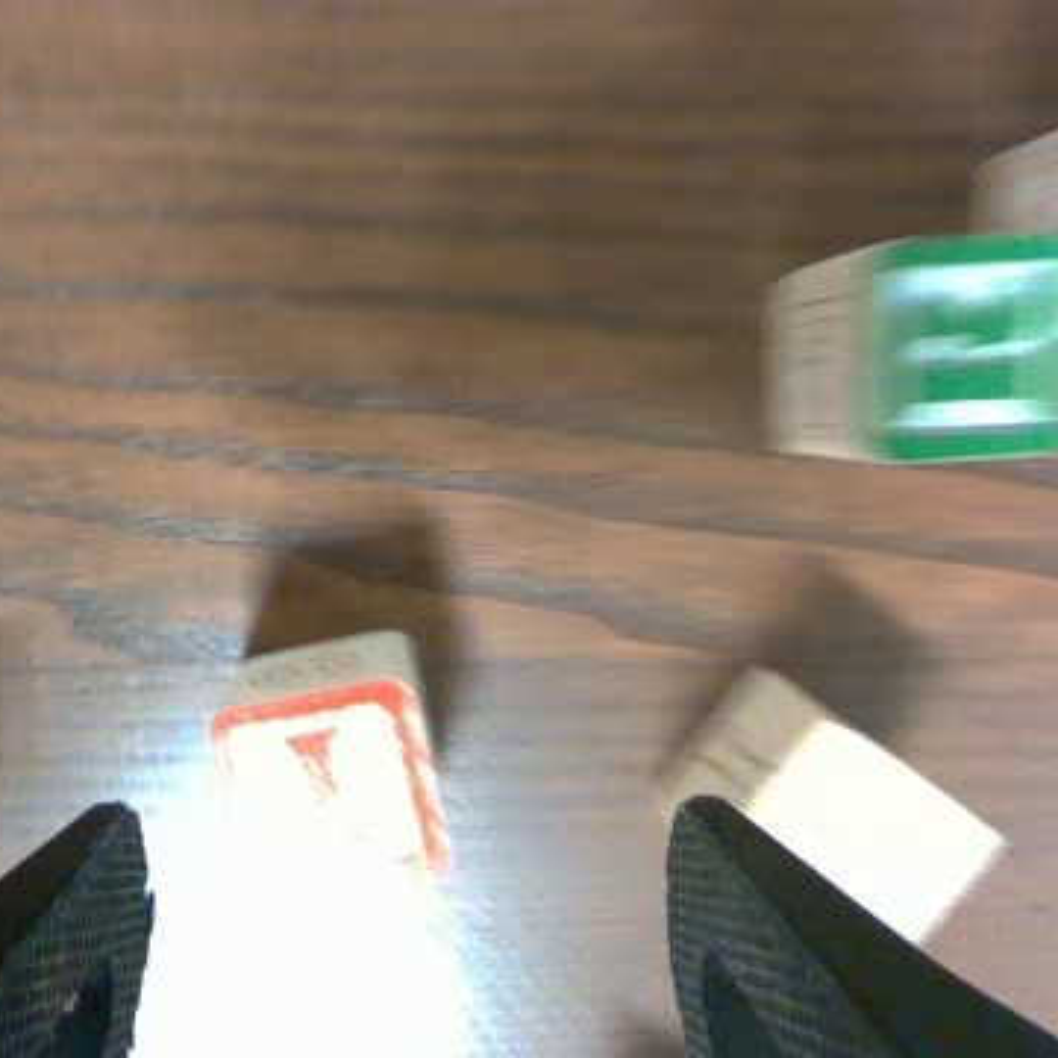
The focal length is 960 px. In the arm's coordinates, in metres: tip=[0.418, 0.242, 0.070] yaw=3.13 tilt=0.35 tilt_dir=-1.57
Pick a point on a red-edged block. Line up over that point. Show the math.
Red-edged block: pixel (321, 733)
Where the gripper would land: (394, 746)
Offset right in the image ≈ -0.010 m
Offset up in the image ≈ 0.002 m
Image right, in the arm's axes = (cos(yaw), sin(yaw)) = (cos(3.13), sin(3.13)) = (-1.000, 0.012)
Image up, in the arm's axes = (-sin(yaw), cos(yaw)) = (-0.012, -1.000)
Move = offset right × image right + offset up × image up = -0.010 × (-1.000, 0.012) + 0.002 × (-0.012, -1.000) = (0.010, -0.002) m
Target = tip + move = (0.418, 0.242) + (0.010, -0.002) = (0.428, 0.240) m
Length of the move = √(0.010² + (-0.002)²) = 0.010 m
Lined up before moving (within 0.02 m)? 0.010 < 0.02, so yes
